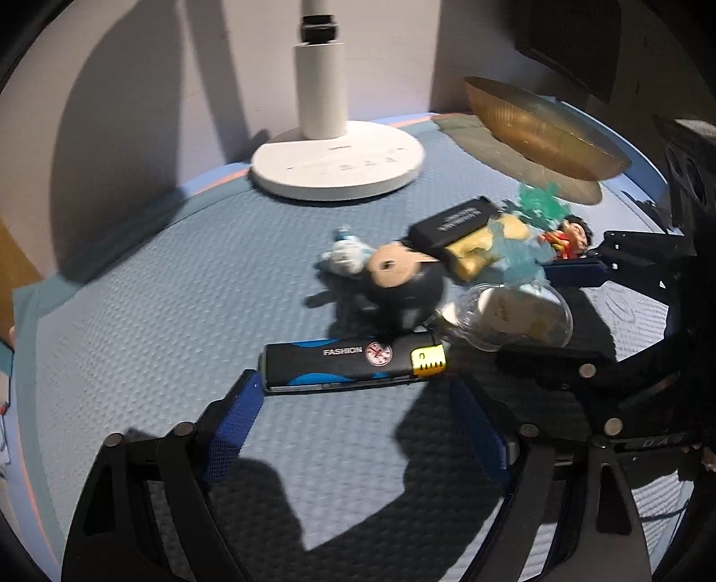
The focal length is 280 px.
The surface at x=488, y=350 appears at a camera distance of 11.9cm.
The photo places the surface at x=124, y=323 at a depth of 13.0cm.
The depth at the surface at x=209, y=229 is 17.7cm.
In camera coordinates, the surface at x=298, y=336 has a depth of 13.1cm.
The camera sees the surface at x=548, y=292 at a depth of 12.7cm.
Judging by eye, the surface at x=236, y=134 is 24.5cm from the camera.
